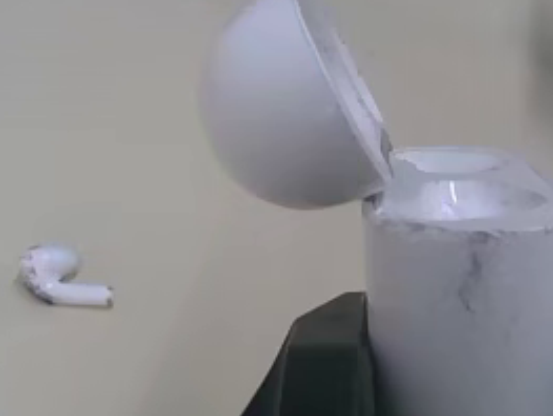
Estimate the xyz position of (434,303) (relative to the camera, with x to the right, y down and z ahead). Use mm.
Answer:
(14, 8, 70)

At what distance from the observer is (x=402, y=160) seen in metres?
0.080

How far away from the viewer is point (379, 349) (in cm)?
7.7

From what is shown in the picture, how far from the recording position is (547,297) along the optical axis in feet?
0.229

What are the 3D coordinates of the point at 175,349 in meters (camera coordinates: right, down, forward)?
(-0.029, 0.042, 0.246)

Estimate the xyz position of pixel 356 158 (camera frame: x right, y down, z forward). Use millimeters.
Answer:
(7, -4, 75)

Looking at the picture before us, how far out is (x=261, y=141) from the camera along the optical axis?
0.076m

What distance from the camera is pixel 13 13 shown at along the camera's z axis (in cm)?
40.7

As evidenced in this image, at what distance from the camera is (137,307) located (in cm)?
25.8

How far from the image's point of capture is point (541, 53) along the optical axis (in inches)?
17.42

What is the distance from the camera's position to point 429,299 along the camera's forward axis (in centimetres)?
7.1

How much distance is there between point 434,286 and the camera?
70mm
